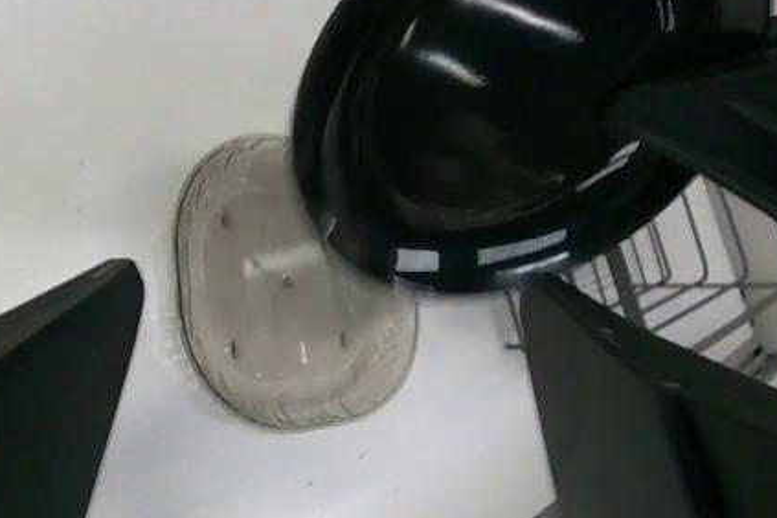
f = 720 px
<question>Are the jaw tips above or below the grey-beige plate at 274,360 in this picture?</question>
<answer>The jaw tips appear above the grey-beige plate at 274,360 in the picture.</answer>
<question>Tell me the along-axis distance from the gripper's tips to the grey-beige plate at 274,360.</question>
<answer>The grey-beige plate at 274,360: 8.0 cm.</answer>
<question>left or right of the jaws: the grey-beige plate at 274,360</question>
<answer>That's left.</answer>
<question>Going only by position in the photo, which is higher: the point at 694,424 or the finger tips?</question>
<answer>In the photo, the finger tips appear higher than the point at 694,424.</answer>
